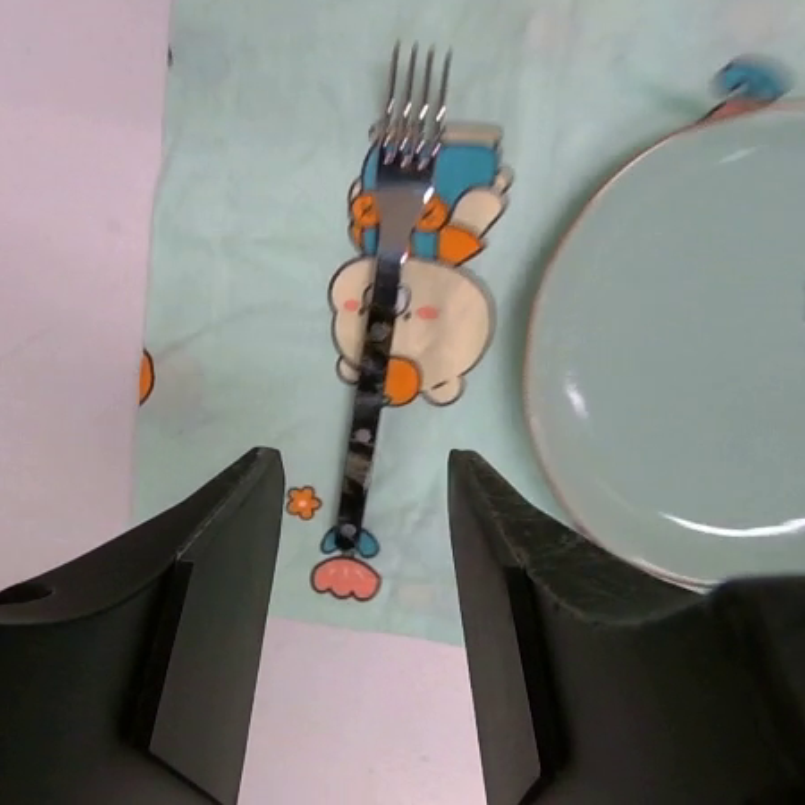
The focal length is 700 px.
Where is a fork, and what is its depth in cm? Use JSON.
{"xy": [405, 133], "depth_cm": 28.1}
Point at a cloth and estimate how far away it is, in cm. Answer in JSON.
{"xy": [591, 49], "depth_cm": 27.0}
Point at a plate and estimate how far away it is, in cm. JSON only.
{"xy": [711, 446], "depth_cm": 30.4}
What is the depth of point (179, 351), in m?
0.307
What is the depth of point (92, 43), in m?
0.279
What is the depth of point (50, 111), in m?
0.286
